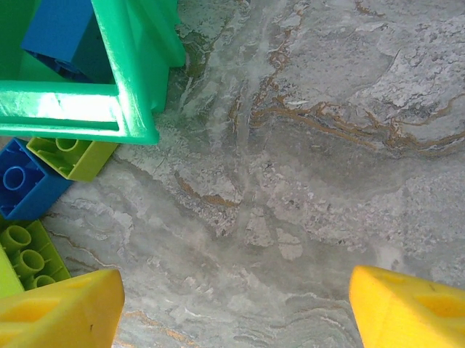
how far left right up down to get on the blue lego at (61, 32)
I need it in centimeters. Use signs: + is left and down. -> [8.8, -7.6]
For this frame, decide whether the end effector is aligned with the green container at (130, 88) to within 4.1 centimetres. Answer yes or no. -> No.
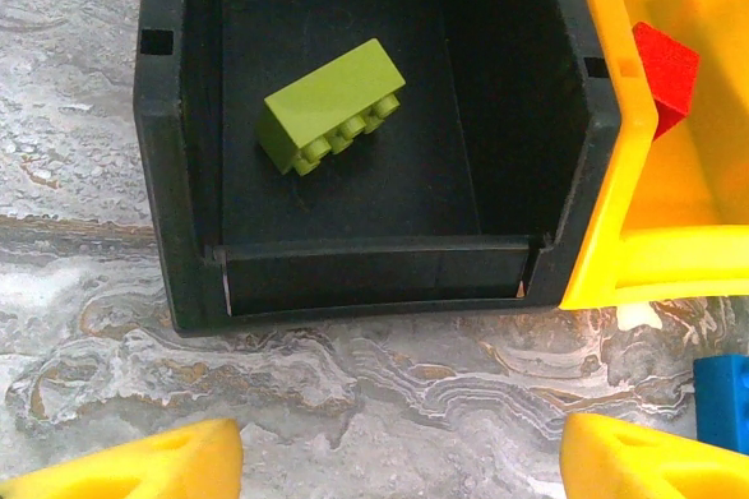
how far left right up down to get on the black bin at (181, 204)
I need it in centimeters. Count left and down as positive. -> [5.1, -3.2]
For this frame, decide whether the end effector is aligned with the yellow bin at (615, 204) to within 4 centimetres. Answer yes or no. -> No.
